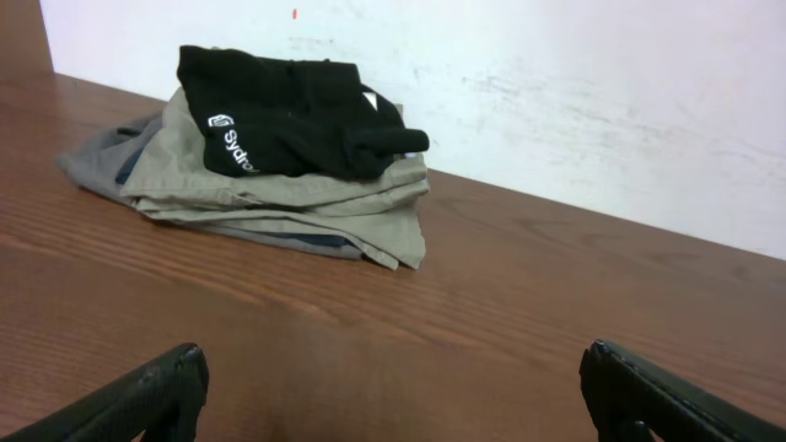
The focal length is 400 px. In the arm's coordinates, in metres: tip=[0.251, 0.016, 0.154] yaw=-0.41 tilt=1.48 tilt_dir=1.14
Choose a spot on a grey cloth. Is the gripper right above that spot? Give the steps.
Grey cloth: pixel (91, 166)
Spot straight below the gripper: below the image
Gap right in the image ≈ -0.258 m
Gap up in the image ≈ 0.278 m
Image right, in the arm's axes = (cos(yaw), sin(yaw)) = (cos(-0.41), sin(-0.41)) = (0.917, -0.399)
Image up, in the arm's axes = (-sin(yaw), cos(yaw)) = (0.399, 0.917)
Move = gap right · image right + gap up · image up = -0.258 · (0.917, -0.399) + 0.278 · (0.399, 0.917) = (-0.126, 0.358) m
New position = tip + move = (0.251, 0.016) + (-0.126, 0.358) = (0.125, 0.374) m
Distance to move = √((-0.126)² + 0.358²) = 0.380 m
Lined up (within 0.02 m)? 0.380 ≥ 0.02, so no
